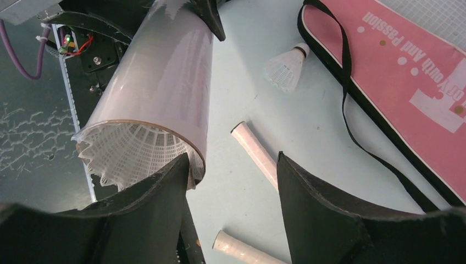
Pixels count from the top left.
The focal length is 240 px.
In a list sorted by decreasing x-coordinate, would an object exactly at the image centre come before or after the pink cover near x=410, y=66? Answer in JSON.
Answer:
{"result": "after"}
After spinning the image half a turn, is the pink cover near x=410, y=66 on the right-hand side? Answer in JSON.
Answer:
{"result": "no"}
